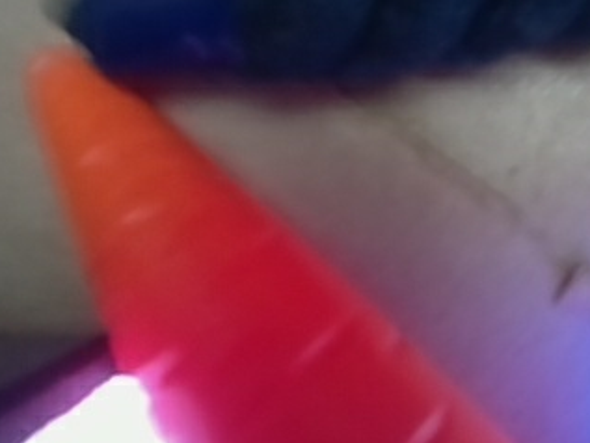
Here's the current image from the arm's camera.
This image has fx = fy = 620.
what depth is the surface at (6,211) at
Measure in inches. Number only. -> 3.2
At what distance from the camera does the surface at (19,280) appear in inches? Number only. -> 3.2
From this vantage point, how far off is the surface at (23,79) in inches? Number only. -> 3.2
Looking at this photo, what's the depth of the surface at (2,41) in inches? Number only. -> 3.2
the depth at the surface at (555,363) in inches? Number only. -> 2.9
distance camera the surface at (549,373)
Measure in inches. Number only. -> 2.9
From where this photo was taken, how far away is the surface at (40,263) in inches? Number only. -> 3.2
